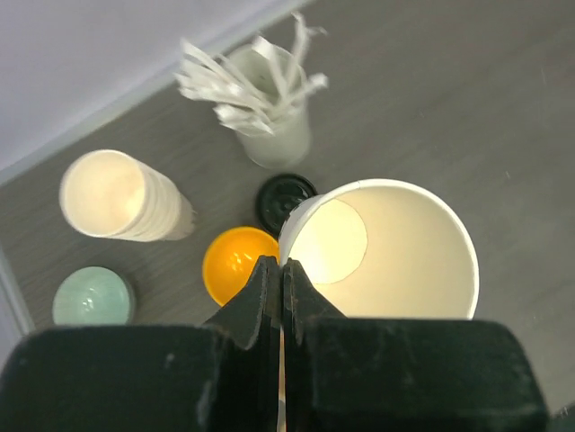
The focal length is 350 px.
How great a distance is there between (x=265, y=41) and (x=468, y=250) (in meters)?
0.269

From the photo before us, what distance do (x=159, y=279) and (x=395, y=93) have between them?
1.512ft

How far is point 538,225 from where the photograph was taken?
496 mm

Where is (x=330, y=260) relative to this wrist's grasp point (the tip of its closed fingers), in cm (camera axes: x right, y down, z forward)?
(2.9, 0.8, 6.8)

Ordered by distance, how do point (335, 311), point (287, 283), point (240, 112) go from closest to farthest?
point (335, 311) < point (287, 283) < point (240, 112)

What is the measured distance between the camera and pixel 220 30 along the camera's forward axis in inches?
23.33

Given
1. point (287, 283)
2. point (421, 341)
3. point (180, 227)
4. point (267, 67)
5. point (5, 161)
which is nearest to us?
point (421, 341)

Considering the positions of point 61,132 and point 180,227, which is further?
point 61,132

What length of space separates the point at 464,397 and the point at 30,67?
0.618 meters

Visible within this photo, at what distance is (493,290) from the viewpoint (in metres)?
0.488

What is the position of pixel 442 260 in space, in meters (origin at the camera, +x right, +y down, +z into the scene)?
(0.071, 0.020, 0.163)

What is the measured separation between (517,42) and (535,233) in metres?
0.298

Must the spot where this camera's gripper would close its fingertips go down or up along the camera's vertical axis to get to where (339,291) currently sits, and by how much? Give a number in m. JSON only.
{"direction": "down", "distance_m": 0.026}

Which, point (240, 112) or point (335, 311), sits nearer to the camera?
point (335, 311)

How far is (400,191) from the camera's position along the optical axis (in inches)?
5.84

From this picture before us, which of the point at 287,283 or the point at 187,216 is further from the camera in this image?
the point at 187,216

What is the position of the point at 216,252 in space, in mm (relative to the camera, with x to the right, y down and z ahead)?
(-98, 47, 478)

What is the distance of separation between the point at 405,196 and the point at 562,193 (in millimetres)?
489

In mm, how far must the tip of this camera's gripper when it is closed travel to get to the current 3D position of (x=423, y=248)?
73

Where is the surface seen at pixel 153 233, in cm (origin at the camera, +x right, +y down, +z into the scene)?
(-15.9, 1.8, 41.4)

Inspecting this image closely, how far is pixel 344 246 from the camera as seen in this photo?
21.6 cm

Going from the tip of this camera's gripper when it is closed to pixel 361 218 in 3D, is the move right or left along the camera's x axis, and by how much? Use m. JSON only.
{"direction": "right", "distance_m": 0.047}

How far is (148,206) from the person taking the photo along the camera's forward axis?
0.377 meters

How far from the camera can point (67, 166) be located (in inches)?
22.51

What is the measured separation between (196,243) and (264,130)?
0.227 metres

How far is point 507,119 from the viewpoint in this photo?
1.721 ft

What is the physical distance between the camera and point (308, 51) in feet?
1.867
